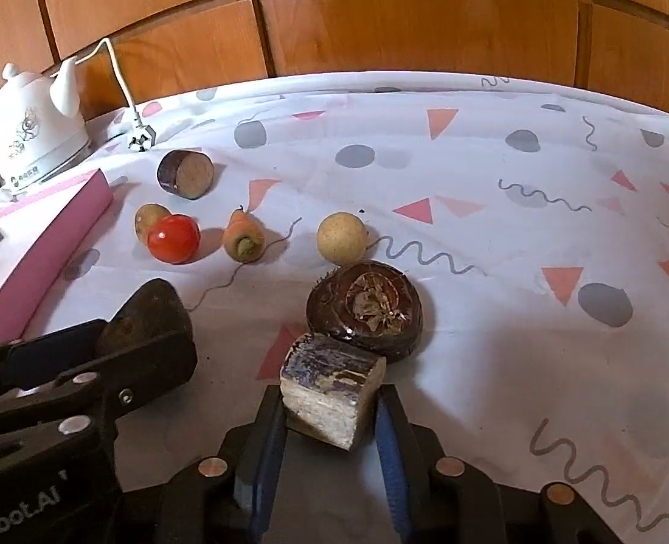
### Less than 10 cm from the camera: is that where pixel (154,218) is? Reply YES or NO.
NO.

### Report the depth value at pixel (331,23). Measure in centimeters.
37.2 cm.

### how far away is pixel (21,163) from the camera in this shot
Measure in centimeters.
34.8 cm.

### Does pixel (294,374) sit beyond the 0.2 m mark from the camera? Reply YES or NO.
NO.

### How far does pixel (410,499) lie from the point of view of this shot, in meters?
0.066 m.

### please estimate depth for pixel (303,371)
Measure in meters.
0.103 m.

